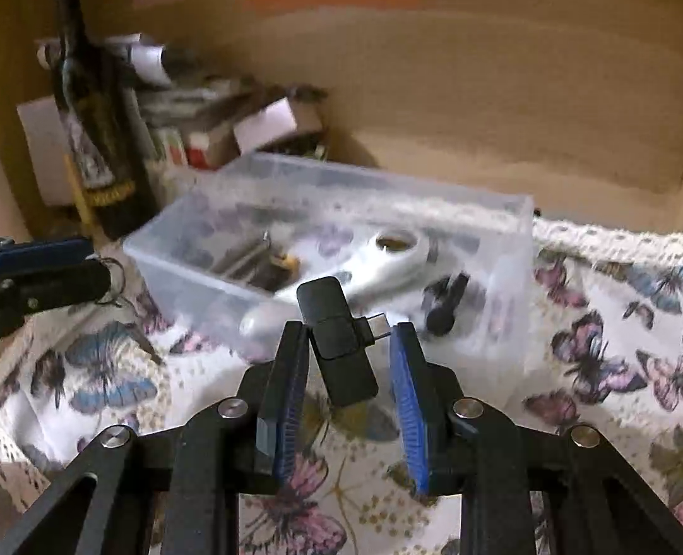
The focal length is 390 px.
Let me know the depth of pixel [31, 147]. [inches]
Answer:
approximately 14 inches
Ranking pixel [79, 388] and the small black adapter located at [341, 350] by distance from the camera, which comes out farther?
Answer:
pixel [79, 388]
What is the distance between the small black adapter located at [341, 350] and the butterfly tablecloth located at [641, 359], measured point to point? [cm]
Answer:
approximately 25 centimeters
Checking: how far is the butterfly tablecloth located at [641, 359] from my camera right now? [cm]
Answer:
approximately 23 centimeters
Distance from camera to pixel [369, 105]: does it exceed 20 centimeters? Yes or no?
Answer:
yes
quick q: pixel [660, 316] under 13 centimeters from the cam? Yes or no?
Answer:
no
